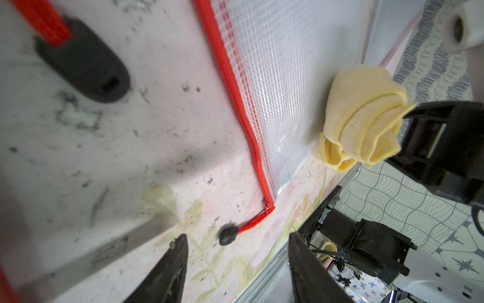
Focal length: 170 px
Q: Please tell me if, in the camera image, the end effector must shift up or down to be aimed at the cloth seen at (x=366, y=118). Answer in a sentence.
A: In this camera frame, the fingers aim at the cloth seen at (x=366, y=118) once they move up.
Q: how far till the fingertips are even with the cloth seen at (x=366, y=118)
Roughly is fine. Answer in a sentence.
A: The approach depth from the fingertips to the cloth seen at (x=366, y=118) is about 6 cm.
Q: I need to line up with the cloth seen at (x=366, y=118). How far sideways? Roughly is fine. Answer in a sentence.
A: Compared with the fingertips, the cloth seen at (x=366, y=118) sits off to the side by 9 cm right.
